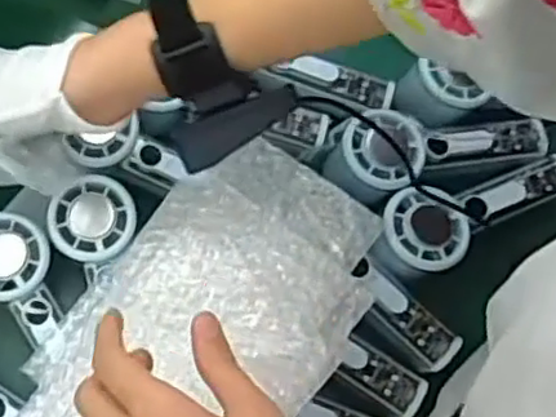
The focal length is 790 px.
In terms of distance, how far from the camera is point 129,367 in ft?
1.070

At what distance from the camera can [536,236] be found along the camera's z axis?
61.1 centimetres

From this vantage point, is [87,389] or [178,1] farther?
[178,1]

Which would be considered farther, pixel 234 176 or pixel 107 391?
pixel 234 176

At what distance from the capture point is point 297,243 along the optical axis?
49.9 centimetres

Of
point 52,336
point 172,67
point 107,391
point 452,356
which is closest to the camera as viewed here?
point 107,391

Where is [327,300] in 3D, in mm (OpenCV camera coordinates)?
(26, 55, 490)

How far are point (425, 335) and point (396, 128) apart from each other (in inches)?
5.54

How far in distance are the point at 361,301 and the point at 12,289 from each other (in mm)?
219

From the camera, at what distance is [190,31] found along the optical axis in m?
0.384

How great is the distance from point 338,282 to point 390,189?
8.5cm

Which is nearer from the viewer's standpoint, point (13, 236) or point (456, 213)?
point (13, 236)

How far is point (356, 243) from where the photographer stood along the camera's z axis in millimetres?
515

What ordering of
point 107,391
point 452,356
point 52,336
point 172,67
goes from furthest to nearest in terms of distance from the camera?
point 452,356, point 52,336, point 172,67, point 107,391

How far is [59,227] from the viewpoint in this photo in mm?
499

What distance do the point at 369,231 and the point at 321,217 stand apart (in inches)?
1.21

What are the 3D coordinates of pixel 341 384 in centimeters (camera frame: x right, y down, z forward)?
(3.7, 11.2, 52.0)

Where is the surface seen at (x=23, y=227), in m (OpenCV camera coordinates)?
(-0.166, 0.013, 0.492)

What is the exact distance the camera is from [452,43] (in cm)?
37.6

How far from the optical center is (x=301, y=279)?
19.15 inches

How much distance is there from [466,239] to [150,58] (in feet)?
0.853

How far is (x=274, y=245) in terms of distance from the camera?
49.1 cm

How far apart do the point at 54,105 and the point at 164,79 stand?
5.9 centimetres
